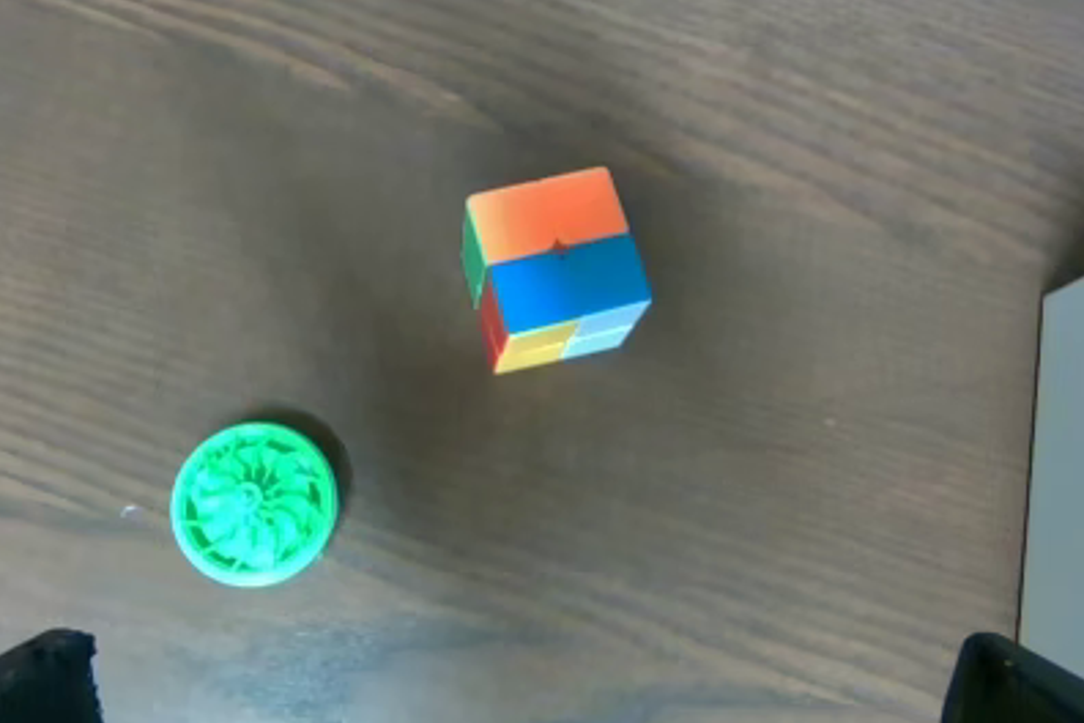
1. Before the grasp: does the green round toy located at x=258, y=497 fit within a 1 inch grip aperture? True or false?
false
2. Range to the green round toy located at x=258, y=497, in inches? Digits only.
11.0
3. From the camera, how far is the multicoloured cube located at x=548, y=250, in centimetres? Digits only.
28.6
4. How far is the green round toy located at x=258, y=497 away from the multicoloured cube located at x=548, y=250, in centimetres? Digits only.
12.1
